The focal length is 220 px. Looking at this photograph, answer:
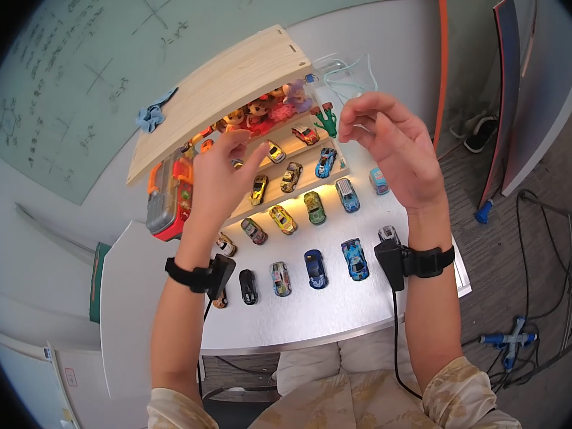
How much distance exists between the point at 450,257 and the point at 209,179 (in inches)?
12.53

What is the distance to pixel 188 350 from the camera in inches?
10.00

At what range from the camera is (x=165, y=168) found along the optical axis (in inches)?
18.85

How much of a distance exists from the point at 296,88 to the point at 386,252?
30.3 centimetres

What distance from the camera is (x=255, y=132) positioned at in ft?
1.38

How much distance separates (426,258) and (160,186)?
1.753ft

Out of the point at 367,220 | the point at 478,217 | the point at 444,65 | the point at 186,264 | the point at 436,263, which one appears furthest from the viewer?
the point at 478,217

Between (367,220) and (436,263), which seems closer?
(436,263)

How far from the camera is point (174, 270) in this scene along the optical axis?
26.4 cm

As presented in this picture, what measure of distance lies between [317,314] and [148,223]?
397mm

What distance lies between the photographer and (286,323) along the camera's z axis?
364 millimetres

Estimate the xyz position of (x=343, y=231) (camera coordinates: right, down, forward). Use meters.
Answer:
(0.103, 0.030, 0.383)

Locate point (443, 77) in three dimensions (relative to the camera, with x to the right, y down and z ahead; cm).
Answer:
(55.7, -49.8, 51.8)

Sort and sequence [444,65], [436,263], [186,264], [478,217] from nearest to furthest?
1. [436,263]
2. [186,264]
3. [444,65]
4. [478,217]

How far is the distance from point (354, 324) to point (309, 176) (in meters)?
0.29

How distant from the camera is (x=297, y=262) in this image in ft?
1.30

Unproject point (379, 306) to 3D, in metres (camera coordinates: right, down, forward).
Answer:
(0.152, 0.153, 0.317)

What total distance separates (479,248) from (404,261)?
38.43 inches

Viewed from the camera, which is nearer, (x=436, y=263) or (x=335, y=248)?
(x=436, y=263)

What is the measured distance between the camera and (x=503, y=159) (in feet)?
2.56

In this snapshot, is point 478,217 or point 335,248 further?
point 478,217

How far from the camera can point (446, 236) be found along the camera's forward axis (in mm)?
209

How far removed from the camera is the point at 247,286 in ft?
1.32
